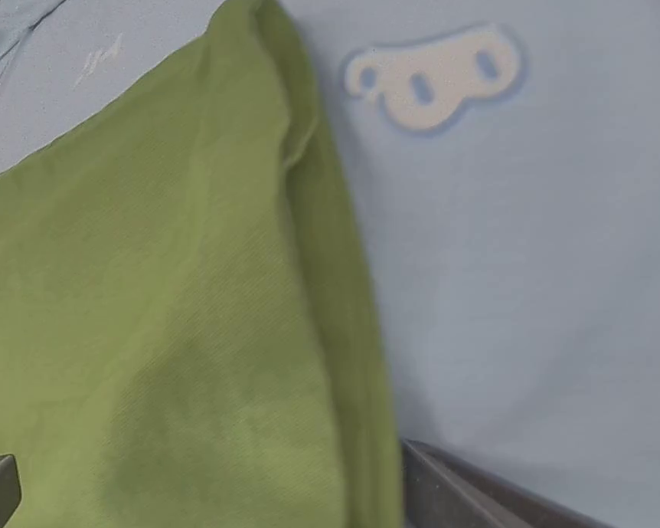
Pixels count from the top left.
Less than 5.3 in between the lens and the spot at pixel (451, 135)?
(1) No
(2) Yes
2
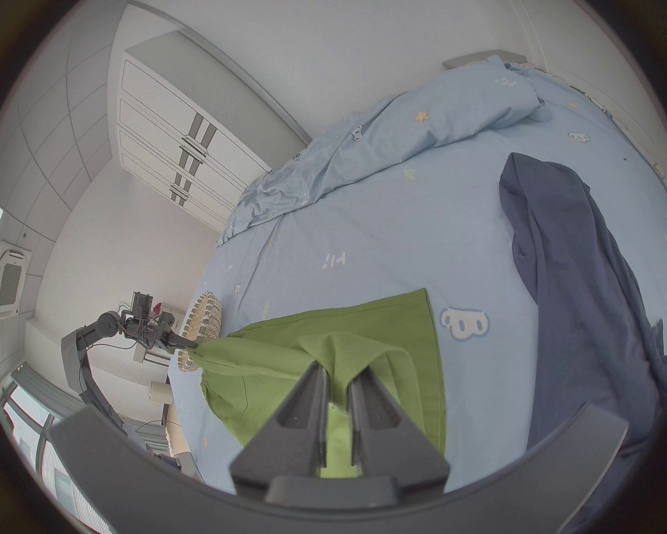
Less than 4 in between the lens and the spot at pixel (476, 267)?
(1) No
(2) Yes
1
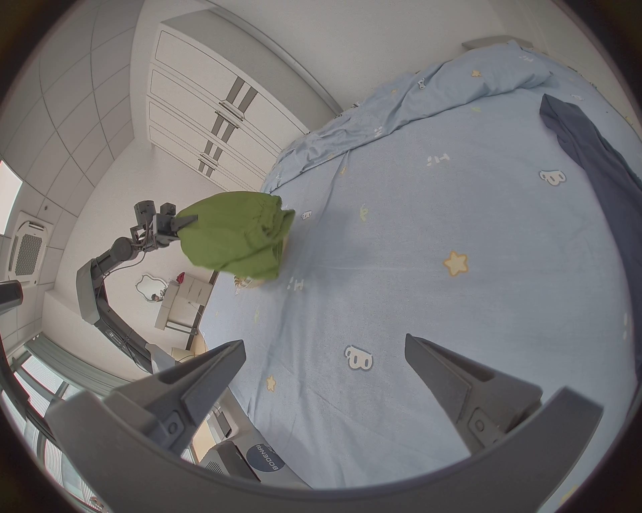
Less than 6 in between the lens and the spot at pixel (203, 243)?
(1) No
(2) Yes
1
